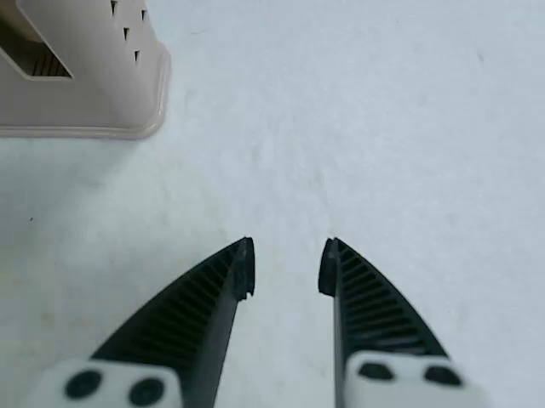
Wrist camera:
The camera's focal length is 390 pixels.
The estimated depth of the spot at pixel <240, 280> from the camera is 0.124 meters.
Relative to the camera, the spot at pixel <20, 269> sits at a depth of 0.211 meters.
The camera sees the spot at pixel <524, 342> at a depth of 0.202 meters.
As the crow flies, the spot at pixel <20, 269> to the spot at pixel <383, 158> is 0.215 meters.
The distance from the camera to the spot at pixel <383, 158> is 0.234 meters.
